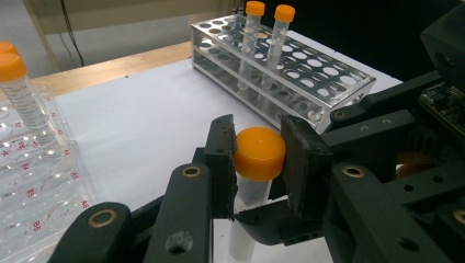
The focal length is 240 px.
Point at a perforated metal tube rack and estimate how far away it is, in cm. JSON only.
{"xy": [318, 84], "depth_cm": 25.6}
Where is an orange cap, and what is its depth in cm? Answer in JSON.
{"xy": [260, 152], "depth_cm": 9.1}
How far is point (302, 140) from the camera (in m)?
0.08
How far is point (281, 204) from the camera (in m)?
0.11
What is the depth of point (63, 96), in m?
0.32
